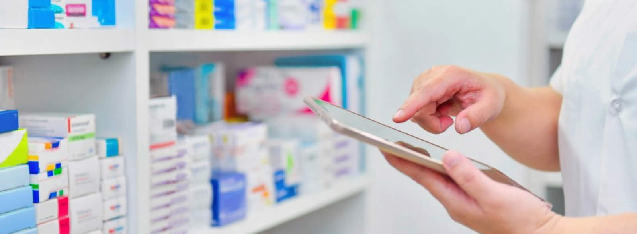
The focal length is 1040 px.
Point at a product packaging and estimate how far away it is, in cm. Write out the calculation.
Position in the image: (285, 89)
Opposite edges: (236, 96), (340, 83)
Size in pixels = √((340 - 236)² + (96 - 83)²) = 105 px
True size ≈ 16.1 cm
Distance from the camera = focal length × true size / size in pixels = 1040 × 16.1 / 105 = 159.5 cm
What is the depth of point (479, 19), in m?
1.586
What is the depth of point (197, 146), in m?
1.317
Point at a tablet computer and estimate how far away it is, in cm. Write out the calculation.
Position in the image: (393, 140)
Opposite edges: (303, 100), (542, 199)
Size in pixels = √((542 - 303)² + (199 - 100)²) = 259 px
True size ≈ 24.6 cm
Distance from the camera = focal length × true size / size in pixels = 1040 × 24.6 / 259 = 98.8 cm
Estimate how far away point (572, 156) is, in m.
1.184
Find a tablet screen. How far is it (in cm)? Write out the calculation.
Position in the image: (385, 132)
Opposite edges: (312, 98), (488, 168)
Size in pixels = √((488 - 312)² + (168 - 98)²) = 189 px
True size ≈ 18.7 cm
Distance from the camera = focal length × true size / size in pixels = 1040 × 18.7 / 189 = 102.9 cm
